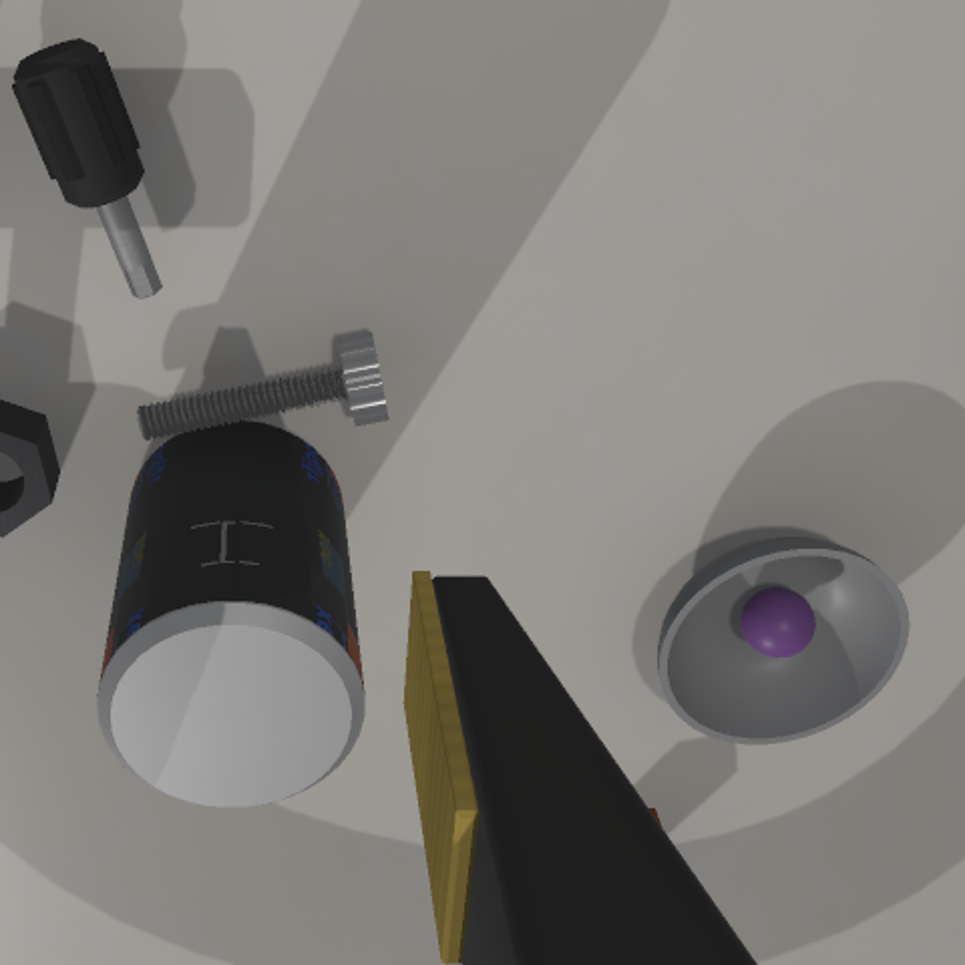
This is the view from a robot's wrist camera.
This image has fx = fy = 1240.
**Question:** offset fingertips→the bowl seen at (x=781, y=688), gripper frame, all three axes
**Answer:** 19.9 cm to the right; 22.0 cm down; 26.4 cm forward

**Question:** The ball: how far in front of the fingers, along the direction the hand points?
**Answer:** around 25.0 cm

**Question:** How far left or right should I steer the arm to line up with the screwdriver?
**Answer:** 4.0 cm to the left

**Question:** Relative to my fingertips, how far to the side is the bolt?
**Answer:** 1.1 cm to the right

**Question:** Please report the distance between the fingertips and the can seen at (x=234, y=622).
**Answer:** around 19.8 cm

